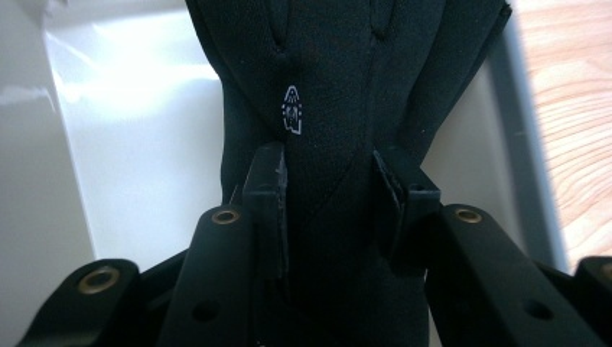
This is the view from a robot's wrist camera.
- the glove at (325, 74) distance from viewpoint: 9.2 cm
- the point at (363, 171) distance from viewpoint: 9.4 cm
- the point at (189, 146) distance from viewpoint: 17.4 cm
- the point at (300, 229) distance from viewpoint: 9.5 cm
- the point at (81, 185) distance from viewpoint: 16.2 cm
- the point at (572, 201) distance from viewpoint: 21.8 cm
